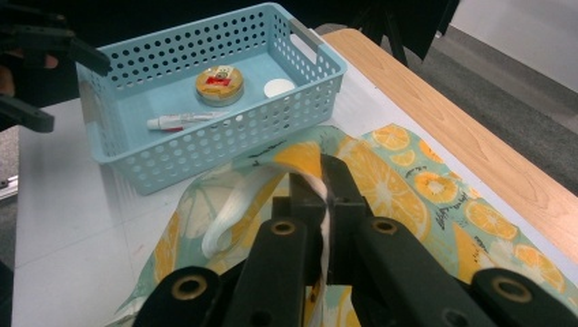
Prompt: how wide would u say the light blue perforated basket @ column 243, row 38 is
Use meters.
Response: 0.295 meters

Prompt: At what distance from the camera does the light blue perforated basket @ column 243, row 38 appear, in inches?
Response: 18.9 inches

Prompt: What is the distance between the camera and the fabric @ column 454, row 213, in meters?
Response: 0.311 meters

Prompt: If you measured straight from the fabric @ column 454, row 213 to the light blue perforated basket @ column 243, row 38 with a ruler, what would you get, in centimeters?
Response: 39.4 centimeters

